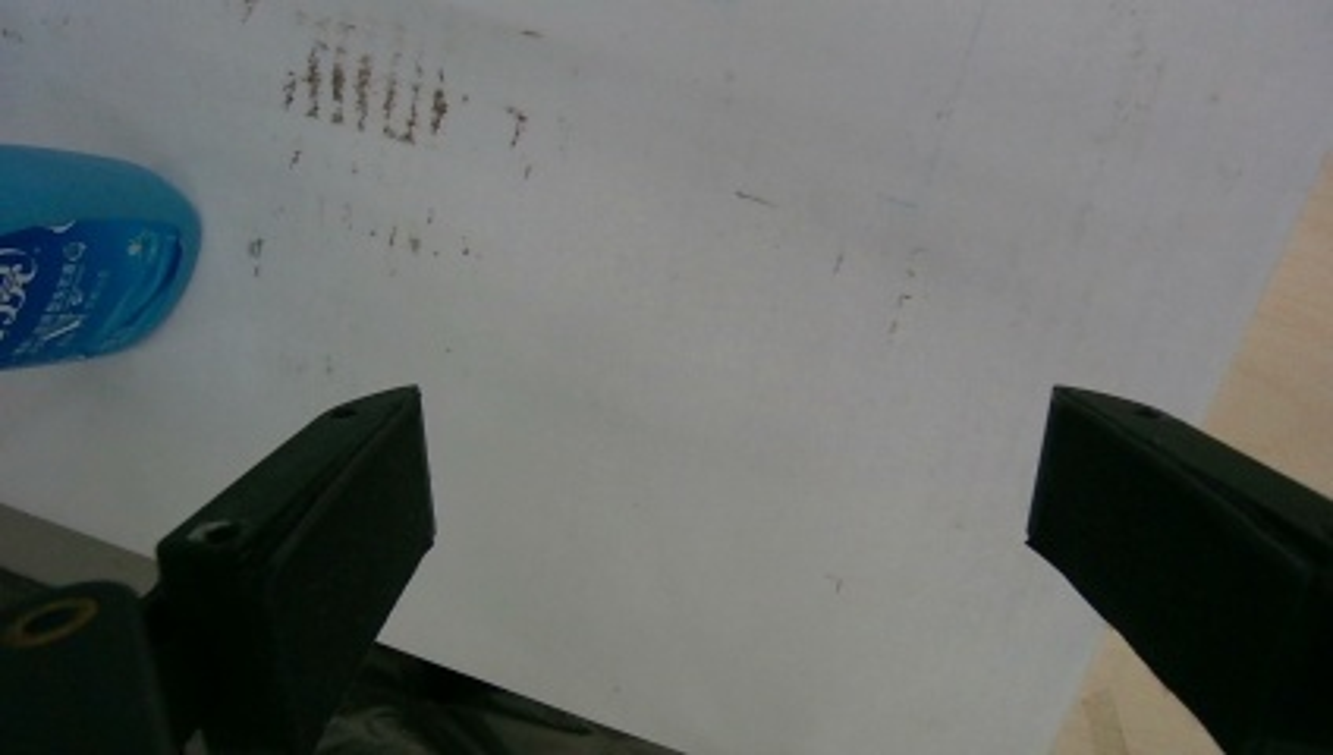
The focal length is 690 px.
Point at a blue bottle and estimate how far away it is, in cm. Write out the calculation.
Location: (99, 224)
Edges: (100, 158), (100, 353)
Size in pixels = 353 − 158 = 195 px
Physical size ≈ 7.7 cm
Distance = focal length × physical size ÷ size in pixels = 690 × 7.7 ÷ 195 = 27.2 cm
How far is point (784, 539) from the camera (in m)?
0.28
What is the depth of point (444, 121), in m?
0.27
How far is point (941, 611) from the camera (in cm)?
27.6
